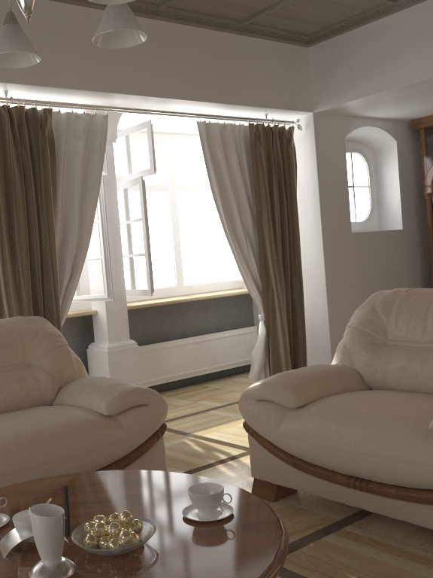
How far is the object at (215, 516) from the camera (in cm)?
194.1
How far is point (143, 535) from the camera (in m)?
1.76
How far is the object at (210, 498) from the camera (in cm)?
193.5
